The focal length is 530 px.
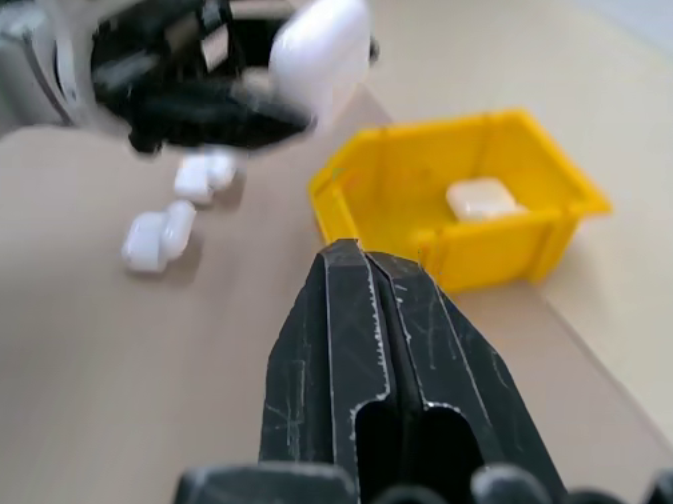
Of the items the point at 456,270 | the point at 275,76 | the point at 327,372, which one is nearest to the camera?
the point at 327,372

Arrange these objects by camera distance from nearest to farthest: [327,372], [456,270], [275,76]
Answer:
[327,372]
[275,76]
[456,270]

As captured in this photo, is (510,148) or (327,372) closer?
(327,372)

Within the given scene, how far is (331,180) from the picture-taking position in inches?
15.31

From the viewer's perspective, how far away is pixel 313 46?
0.670 ft

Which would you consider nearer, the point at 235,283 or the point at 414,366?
the point at 414,366

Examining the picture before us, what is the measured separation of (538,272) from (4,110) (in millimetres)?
351

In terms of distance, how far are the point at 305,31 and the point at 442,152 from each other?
228 mm

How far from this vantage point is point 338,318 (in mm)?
68

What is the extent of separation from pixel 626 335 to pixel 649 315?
28 mm

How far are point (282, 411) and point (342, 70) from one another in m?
0.18

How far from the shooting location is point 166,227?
369 mm

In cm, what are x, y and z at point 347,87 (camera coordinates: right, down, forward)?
(0.5, -7.2, 22.8)

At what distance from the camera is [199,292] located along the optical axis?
368 millimetres

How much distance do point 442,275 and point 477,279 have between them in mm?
34

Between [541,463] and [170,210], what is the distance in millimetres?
357

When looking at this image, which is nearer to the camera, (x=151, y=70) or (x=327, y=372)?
(x=327, y=372)

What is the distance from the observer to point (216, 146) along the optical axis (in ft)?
0.77

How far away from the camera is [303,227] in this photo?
16.13 inches

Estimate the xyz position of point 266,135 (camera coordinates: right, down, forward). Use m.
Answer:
(-0.030, -0.050, 0.223)

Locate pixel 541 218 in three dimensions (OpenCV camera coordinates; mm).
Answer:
(132, -22, 340)

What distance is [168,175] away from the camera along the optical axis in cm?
45.0

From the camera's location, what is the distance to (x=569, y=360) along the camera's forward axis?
0.34 m
